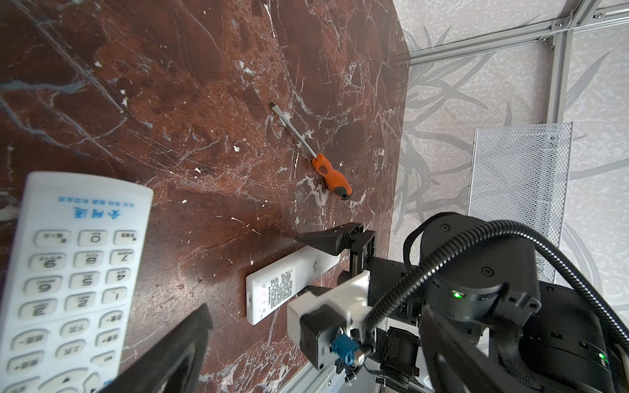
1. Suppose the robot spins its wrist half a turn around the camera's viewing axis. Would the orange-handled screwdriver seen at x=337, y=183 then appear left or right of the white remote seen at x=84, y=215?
left
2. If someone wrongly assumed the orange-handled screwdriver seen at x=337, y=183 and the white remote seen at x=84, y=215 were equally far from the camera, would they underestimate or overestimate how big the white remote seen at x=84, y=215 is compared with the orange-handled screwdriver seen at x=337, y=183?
overestimate
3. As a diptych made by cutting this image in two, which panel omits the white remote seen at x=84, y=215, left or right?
right
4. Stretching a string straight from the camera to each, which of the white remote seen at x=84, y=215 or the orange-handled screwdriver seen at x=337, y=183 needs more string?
the orange-handled screwdriver
